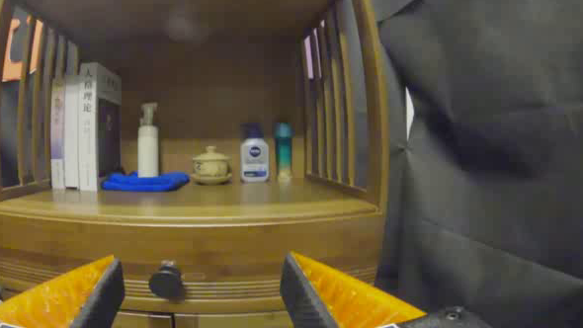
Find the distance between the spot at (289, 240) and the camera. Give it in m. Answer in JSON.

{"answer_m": 0.382}

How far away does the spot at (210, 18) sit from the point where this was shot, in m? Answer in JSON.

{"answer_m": 0.547}

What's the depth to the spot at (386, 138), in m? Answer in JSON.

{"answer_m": 0.400}

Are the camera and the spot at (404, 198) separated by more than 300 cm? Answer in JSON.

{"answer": false}

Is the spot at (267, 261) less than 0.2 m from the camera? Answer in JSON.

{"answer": false}

